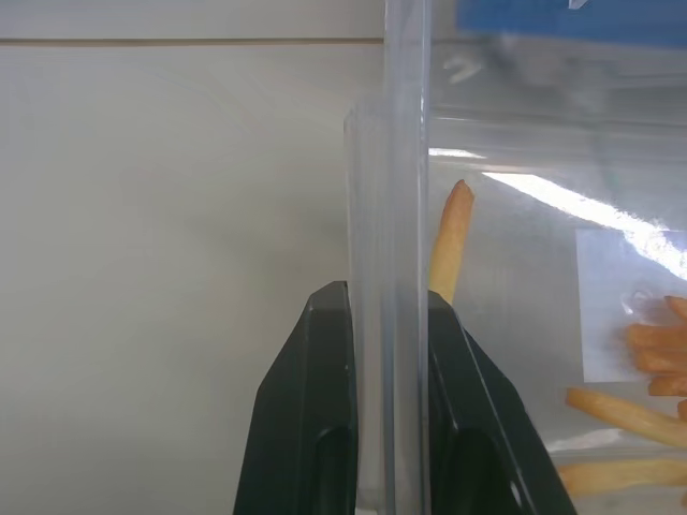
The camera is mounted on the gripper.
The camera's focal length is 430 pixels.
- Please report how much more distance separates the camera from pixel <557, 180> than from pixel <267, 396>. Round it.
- 0.09 meters
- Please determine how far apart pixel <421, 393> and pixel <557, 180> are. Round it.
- 0.11 meters
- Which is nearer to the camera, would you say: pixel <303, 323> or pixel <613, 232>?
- pixel <303, 323>
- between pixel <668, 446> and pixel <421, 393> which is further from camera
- pixel <668, 446>
